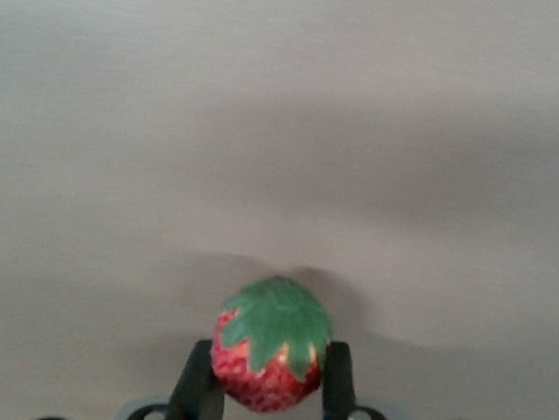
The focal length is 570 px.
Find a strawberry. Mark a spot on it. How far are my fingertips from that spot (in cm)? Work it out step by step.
Where the fingertips would meet: pixel (274, 376), depth: about 16.4 cm
Strawberry: pixel (273, 328), depth: about 13.7 cm
Ahead = object depth - fingertip depth = 13.7 - 16.4 = -2.7 cm
Right of the fingertips: about 0.2 cm
Down from the fingertips: about -2.1 cm
Total distance = sqrt(ahead^2 + right^2 + down^2) = sqrt((-2.7)^2 + 0.2^2 + (-2.1)^2) = 3.4 cm
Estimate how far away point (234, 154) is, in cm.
15.8
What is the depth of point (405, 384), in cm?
17.0
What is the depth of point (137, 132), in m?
0.158
